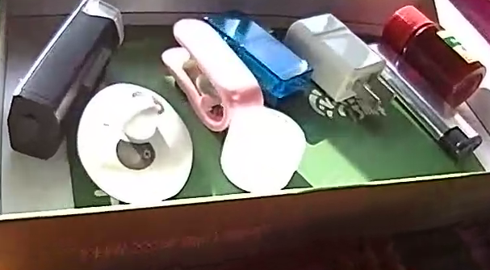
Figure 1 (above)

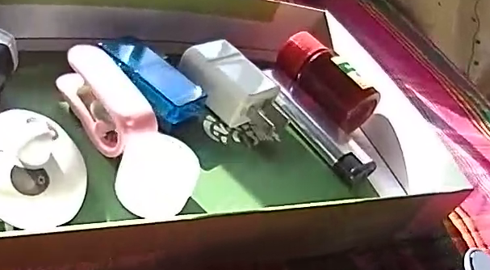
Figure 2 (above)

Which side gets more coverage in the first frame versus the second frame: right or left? left
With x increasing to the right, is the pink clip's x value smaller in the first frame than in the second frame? no
